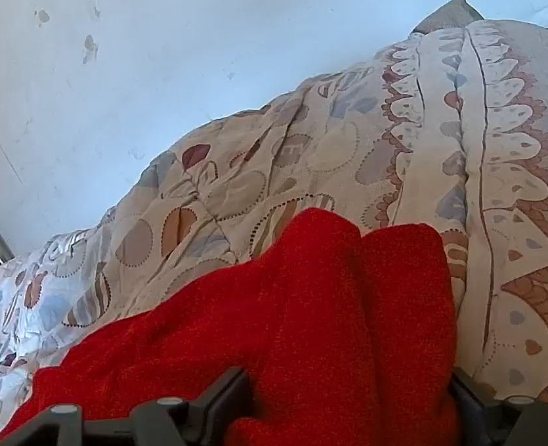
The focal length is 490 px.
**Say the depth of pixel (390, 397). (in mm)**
112 millimeters

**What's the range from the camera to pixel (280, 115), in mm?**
613 millimeters

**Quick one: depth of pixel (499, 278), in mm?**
171 millimeters

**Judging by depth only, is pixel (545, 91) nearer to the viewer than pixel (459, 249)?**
no

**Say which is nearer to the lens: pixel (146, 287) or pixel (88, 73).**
pixel (146, 287)

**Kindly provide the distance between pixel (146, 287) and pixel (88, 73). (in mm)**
1344 millimeters

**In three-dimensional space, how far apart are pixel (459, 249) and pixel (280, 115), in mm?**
437 millimeters

